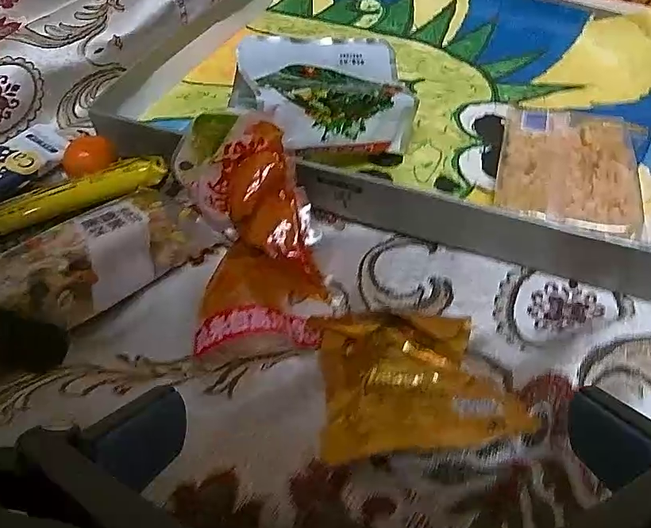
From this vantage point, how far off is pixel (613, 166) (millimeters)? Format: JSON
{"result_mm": 284}
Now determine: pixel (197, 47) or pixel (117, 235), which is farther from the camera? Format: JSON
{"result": "pixel (197, 47)"}
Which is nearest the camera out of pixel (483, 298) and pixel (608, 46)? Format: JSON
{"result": "pixel (483, 298)"}
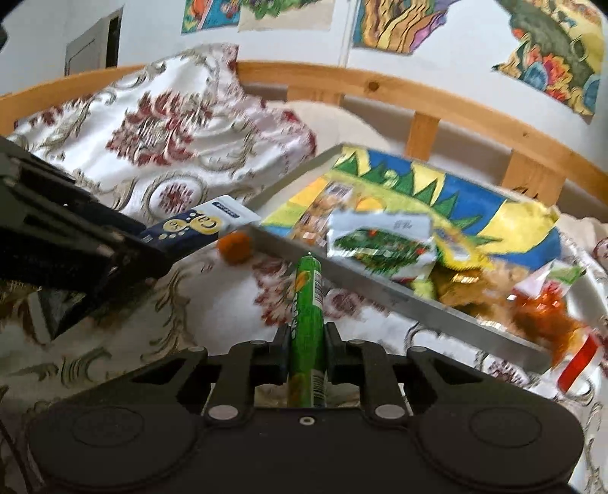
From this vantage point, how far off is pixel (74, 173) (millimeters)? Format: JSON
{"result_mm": 277}
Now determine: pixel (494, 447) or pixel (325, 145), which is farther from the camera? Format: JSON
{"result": "pixel (325, 145)"}
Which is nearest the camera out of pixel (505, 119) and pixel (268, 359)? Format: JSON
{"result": "pixel (268, 359)"}
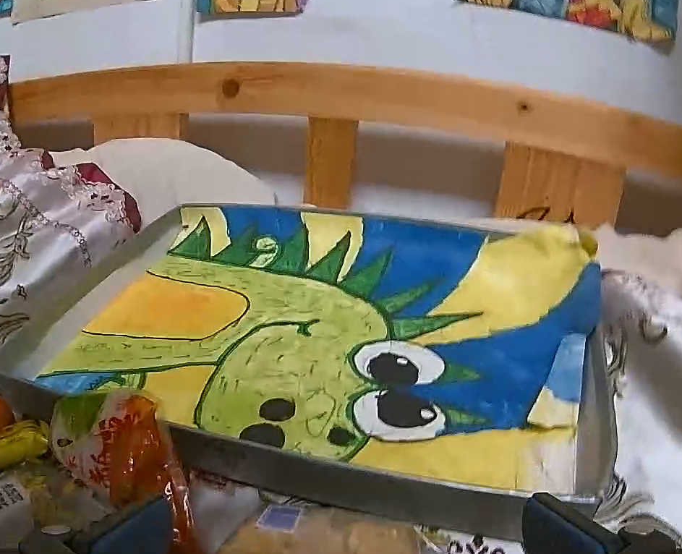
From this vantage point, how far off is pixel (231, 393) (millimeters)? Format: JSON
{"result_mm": 303}
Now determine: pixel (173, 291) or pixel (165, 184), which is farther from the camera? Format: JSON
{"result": "pixel (165, 184)"}
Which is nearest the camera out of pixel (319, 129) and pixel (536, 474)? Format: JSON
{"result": "pixel (536, 474)"}
